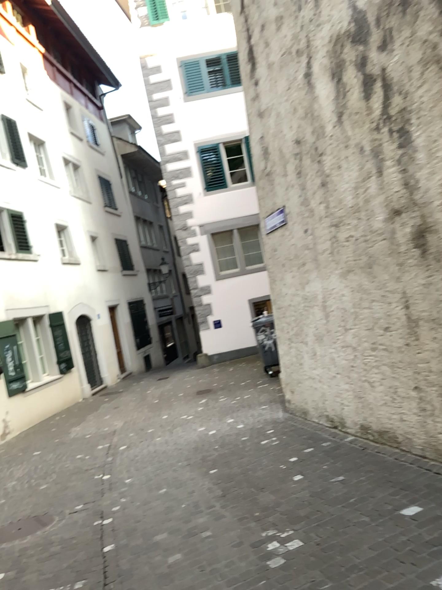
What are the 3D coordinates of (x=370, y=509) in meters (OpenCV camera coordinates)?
(0.98, 1.43, 3.20)

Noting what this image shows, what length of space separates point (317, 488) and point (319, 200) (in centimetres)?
262

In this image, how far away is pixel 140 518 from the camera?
4.26 metres

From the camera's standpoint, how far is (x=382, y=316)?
407 cm

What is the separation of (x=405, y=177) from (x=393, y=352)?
140 cm

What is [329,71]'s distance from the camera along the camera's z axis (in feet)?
14.2

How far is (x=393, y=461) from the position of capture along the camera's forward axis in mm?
3963

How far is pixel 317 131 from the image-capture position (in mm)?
4688

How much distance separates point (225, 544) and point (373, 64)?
11.6 ft

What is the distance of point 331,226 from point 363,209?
0.64 meters

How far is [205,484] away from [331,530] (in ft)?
6.21

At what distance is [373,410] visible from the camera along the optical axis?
4465 millimetres

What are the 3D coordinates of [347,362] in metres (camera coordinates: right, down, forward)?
(1.25, 0.72, 4.84)

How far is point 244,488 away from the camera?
430 cm

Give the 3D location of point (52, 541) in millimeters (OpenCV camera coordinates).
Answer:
(-1435, 2173, 4250)

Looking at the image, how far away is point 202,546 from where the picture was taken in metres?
3.39

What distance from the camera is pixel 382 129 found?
3619 millimetres
